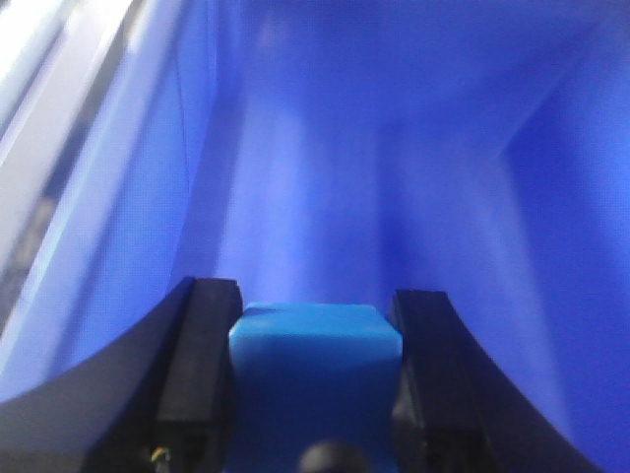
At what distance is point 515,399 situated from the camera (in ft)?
0.257

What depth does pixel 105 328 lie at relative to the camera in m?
0.225

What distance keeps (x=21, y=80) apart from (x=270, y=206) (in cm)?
27.7

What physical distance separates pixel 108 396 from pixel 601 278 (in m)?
0.375

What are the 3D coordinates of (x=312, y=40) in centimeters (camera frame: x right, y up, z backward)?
(0.8, 15.3, -42.9)

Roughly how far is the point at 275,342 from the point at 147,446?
0.029 m

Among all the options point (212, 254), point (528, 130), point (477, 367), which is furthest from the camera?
point (528, 130)

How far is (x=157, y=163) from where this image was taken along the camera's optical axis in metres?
0.287

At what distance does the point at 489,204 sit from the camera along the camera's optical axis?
0.470 meters

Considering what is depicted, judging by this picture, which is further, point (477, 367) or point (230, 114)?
point (230, 114)

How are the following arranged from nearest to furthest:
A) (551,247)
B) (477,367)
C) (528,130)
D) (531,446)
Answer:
1. (531,446)
2. (477,367)
3. (551,247)
4. (528,130)

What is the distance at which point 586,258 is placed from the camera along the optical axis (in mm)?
373

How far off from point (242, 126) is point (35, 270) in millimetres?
309

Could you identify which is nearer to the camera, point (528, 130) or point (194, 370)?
point (194, 370)

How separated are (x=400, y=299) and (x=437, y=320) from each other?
1.0 centimetres

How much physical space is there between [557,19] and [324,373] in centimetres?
40.9

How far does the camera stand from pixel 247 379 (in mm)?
94

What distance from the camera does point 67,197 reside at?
0.657 ft

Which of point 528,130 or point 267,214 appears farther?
point 528,130

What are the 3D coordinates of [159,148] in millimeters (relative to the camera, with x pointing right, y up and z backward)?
(-86, 39, -292)

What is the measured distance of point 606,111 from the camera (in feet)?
1.232

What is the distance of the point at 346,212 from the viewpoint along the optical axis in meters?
0.434

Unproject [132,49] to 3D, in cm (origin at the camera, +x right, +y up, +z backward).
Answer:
(-9.1, 8.8, -26.0)
